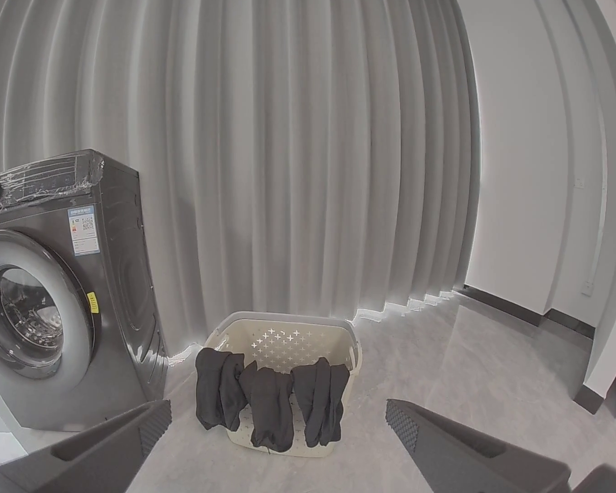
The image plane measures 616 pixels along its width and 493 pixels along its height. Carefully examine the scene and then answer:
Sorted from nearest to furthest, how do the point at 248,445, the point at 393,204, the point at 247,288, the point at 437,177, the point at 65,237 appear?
the point at 65,237 < the point at 248,445 < the point at 247,288 < the point at 393,204 < the point at 437,177

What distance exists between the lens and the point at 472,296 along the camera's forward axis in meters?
1.784

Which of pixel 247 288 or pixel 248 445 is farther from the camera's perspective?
pixel 247 288

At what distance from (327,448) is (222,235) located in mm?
905

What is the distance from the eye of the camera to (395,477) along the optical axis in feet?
1.454

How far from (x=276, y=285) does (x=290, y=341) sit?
45.0 cm

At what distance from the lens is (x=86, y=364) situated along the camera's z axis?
377 mm

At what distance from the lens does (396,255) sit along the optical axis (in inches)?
57.30

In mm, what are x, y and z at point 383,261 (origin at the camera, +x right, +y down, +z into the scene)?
(446, 83, 1382)

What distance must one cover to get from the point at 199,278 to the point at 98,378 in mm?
547

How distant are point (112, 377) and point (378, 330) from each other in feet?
4.156

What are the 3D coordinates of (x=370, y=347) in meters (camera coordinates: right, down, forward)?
(0.324, 0.496, 1.111)

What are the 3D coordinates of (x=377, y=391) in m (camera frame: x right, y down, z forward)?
(0.285, 0.549, 0.799)

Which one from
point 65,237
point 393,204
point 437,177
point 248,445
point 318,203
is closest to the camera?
point 65,237

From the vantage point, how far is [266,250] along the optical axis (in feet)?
3.571

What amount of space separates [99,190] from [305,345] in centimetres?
70.8

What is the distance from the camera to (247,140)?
920 millimetres

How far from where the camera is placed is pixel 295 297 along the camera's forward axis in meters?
1.139

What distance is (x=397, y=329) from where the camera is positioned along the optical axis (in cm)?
128.4

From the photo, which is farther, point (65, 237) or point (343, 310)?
point (343, 310)

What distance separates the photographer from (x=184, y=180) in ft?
2.809

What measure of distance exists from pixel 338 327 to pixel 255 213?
579mm
